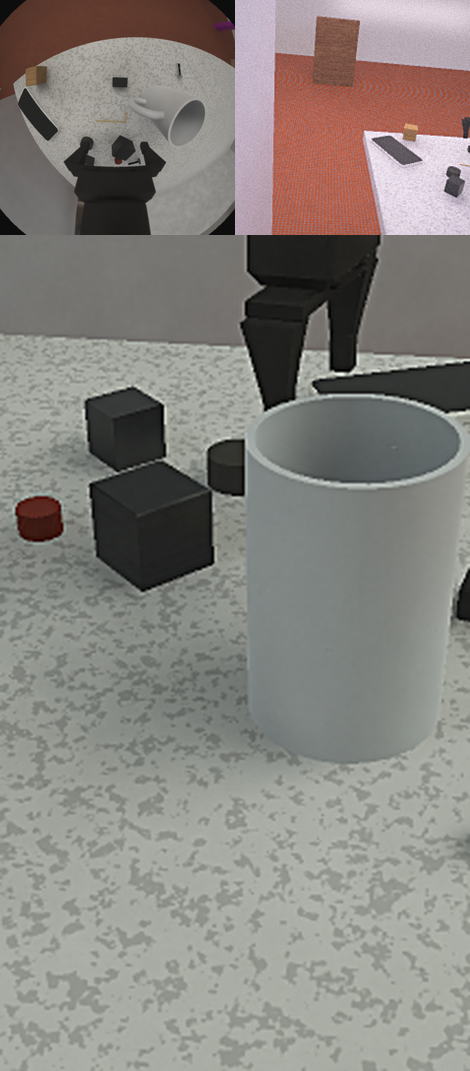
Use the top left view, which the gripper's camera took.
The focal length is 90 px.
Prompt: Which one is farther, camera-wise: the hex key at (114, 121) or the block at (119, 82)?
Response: hex key

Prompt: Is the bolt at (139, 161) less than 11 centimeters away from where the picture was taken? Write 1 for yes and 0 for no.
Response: 0

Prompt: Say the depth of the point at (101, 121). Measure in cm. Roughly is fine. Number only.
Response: 19

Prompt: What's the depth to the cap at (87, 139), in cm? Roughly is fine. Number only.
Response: 20

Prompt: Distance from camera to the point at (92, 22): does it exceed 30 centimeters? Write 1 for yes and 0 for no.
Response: 1

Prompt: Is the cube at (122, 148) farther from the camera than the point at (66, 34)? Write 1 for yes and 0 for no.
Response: 0

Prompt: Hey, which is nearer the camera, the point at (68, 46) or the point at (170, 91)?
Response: point at (170, 91)

